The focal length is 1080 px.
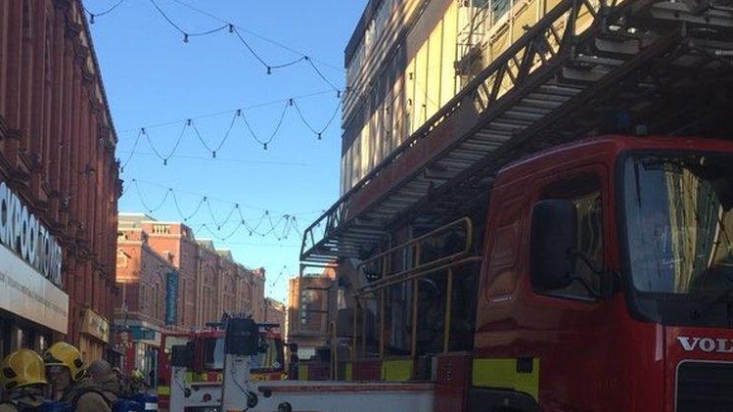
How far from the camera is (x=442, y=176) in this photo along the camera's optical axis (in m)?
9.49

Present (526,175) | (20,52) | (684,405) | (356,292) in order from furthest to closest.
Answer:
(20,52), (356,292), (526,175), (684,405)

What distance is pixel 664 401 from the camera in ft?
16.6

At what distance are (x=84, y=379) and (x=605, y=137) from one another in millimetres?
3892

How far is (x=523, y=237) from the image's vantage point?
6466 millimetres

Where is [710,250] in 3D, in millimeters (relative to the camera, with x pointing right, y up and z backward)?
(1715, -220, -5433)

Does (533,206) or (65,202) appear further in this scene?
(65,202)

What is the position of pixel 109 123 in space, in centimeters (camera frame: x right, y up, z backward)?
(-1266, 404, -5306)

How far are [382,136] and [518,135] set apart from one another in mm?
27694

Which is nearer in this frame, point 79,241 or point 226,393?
point 226,393

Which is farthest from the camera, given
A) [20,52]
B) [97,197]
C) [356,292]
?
[97,197]

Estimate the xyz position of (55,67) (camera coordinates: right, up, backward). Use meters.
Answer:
(-9.31, 4.16, -32.24)

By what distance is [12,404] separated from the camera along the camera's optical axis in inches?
252

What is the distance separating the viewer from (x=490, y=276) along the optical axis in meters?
6.88

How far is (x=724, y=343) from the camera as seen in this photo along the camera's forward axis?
16.8 ft

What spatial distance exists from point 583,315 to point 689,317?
59cm

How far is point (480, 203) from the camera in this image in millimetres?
8621

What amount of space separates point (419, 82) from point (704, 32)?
24.2m

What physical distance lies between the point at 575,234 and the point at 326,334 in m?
8.41

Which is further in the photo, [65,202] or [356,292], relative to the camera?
[65,202]

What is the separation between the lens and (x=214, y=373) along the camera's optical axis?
24590mm

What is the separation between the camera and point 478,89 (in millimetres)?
9269

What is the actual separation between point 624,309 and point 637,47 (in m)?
2.41
